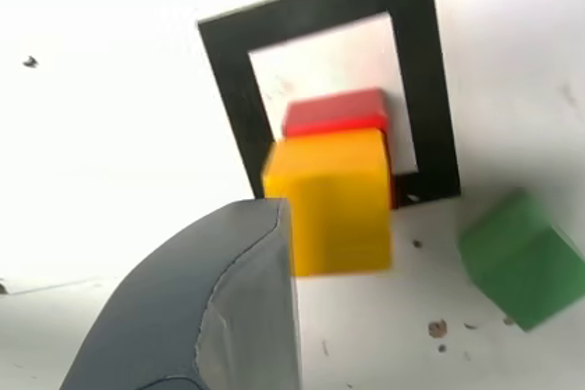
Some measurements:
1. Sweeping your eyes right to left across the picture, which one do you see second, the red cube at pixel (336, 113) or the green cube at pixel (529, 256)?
The red cube
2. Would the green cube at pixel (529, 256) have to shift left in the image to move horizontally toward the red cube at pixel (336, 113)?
Yes
